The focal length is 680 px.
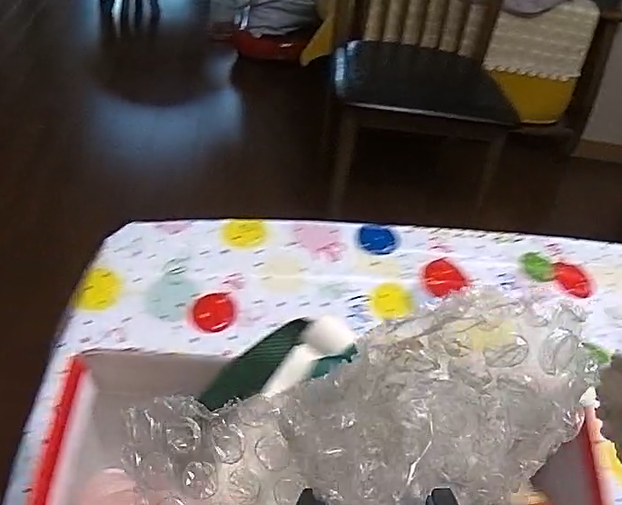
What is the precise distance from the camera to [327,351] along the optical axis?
0.33 metres

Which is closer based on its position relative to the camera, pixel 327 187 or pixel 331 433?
pixel 331 433

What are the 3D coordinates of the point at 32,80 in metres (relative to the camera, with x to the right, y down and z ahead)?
(-1.030, -0.655, 2.318)

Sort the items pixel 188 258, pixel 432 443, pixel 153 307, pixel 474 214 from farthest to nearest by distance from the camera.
1. pixel 474 214
2. pixel 188 258
3. pixel 153 307
4. pixel 432 443

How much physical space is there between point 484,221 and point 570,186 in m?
0.43

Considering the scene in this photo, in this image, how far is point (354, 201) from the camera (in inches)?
71.86

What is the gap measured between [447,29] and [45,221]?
117.6cm

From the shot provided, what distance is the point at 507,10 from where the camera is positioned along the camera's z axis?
5.749ft

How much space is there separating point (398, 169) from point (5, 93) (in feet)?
4.66

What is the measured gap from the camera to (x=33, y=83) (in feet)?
7.57

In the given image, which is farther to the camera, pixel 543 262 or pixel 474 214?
pixel 474 214

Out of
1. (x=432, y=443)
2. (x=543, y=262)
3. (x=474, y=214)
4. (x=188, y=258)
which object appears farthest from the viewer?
(x=474, y=214)

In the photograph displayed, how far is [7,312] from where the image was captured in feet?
4.80

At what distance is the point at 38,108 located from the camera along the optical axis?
216.6 cm

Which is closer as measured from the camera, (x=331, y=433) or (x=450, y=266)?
(x=331, y=433)

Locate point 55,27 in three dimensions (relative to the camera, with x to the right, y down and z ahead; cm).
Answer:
(-110.7, -99.1, 269.6)

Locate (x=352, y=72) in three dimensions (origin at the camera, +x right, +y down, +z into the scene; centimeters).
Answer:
(9.3, -43.3, 159.2)

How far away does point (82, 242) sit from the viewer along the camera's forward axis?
5.469 feet

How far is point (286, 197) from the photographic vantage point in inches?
74.56

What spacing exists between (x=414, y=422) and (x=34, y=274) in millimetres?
1582

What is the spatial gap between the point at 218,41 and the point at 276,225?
225.5 cm

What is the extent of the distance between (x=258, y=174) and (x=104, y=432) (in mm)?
1631

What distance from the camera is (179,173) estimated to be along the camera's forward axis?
194.3 centimetres
